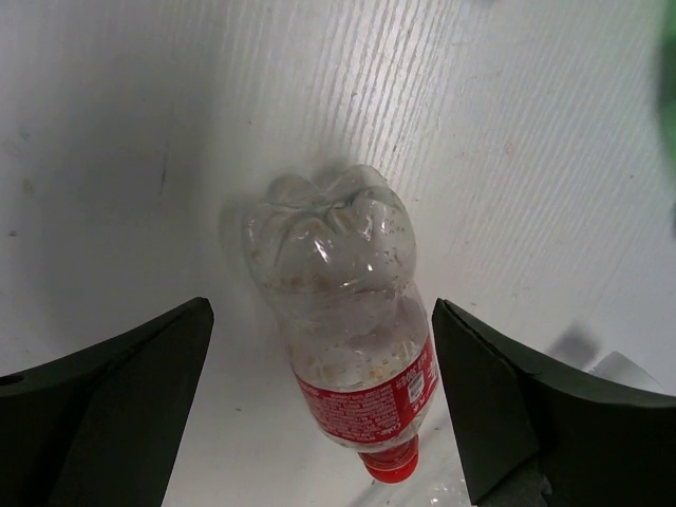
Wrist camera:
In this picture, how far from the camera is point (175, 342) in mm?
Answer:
117 mm
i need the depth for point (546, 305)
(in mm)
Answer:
219 mm
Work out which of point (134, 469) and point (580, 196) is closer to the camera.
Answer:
point (134, 469)
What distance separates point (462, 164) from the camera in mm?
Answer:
184 mm
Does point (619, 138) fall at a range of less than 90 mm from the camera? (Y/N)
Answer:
N
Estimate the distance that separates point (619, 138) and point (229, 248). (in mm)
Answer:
186 mm
